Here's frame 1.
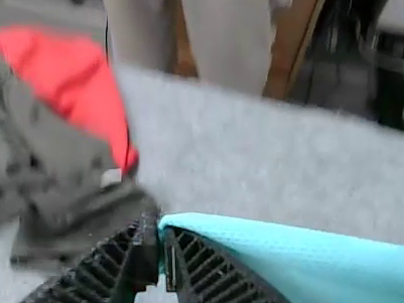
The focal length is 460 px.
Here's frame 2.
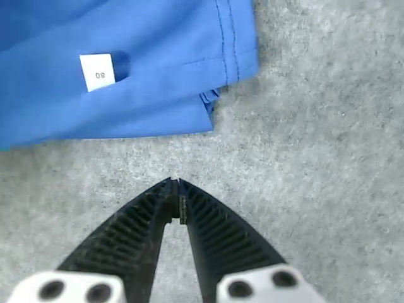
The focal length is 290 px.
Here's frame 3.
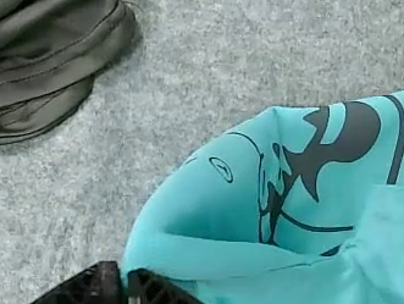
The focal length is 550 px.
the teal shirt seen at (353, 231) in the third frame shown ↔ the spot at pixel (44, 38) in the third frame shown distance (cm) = 18.1
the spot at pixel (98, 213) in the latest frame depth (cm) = 29.7
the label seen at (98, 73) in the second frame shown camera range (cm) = 15.4
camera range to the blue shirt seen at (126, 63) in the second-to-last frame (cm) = 15.3
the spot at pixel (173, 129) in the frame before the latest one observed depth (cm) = 16.5
